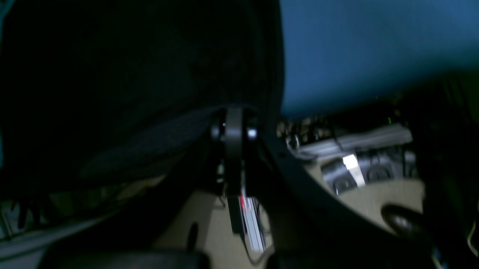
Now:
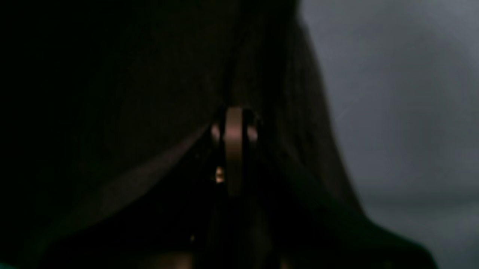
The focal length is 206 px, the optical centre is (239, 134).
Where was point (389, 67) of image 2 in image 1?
out of view
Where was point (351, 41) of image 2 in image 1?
out of view
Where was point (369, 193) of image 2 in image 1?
out of view
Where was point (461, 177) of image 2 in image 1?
out of view
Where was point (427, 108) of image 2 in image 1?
out of view
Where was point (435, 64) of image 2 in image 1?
out of view
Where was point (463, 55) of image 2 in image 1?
out of view
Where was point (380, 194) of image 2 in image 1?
out of view
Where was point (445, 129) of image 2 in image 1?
out of view
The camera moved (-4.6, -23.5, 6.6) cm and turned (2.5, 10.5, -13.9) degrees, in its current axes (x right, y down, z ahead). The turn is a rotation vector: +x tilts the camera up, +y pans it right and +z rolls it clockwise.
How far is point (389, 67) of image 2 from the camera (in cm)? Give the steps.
In image 1: out of view, so can't triangulate
Depth: about 14.2 cm
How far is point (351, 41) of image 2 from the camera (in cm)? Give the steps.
In image 1: out of view, so can't triangulate
Depth: about 15.0 cm
